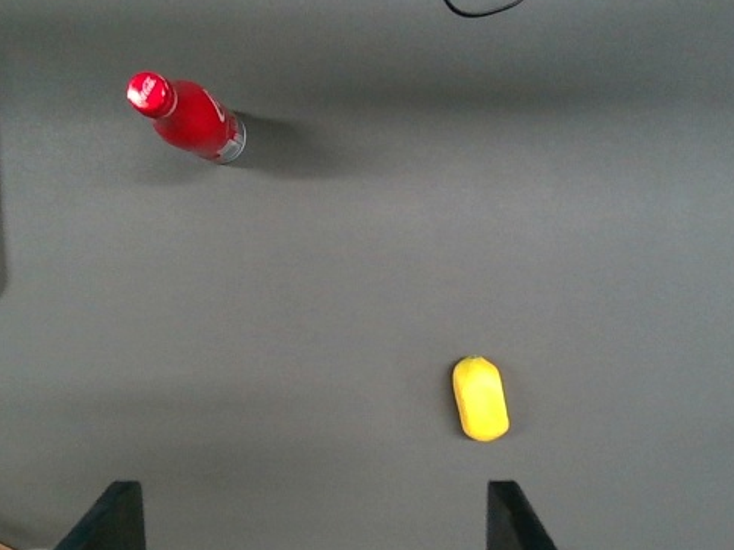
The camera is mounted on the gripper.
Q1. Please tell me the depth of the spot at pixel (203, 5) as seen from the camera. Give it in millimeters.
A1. about 556 millimeters

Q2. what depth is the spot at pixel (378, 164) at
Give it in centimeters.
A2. about 57.7 centimeters

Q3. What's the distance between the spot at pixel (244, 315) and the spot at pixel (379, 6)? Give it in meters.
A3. about 0.317 meters

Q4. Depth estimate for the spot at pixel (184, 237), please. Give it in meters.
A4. about 0.577 meters

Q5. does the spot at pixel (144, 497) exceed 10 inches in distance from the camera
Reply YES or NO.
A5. YES

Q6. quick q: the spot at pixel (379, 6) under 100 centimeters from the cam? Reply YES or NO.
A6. YES

